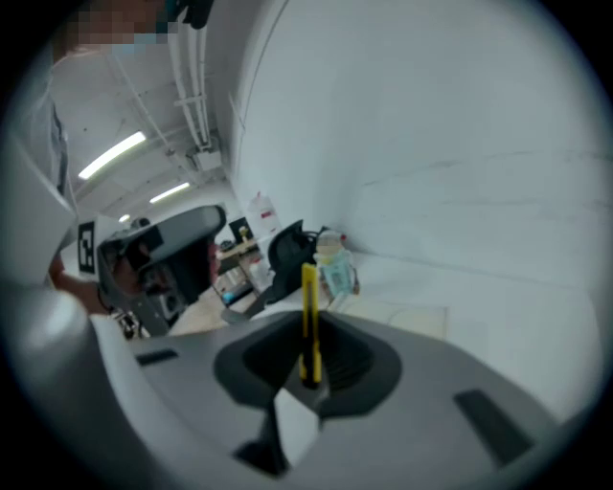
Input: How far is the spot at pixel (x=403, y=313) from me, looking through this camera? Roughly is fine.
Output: The spot at pixel (x=403, y=313) sits about 0.23 m away.
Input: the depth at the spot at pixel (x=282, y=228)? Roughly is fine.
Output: Its depth is about 1.65 m.
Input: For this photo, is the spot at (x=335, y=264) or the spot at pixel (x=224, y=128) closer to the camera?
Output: The spot at (x=335, y=264), I think.
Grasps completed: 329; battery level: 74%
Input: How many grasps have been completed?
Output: 329 grasps have been completed.
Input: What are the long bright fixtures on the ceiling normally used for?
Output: They are normally used to light up the room.
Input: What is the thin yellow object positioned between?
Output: The thin yellow object is between the dark jaws of the gripper.
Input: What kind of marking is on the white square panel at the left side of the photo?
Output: It has a black-and-white blocky square marking, like a printed tag.
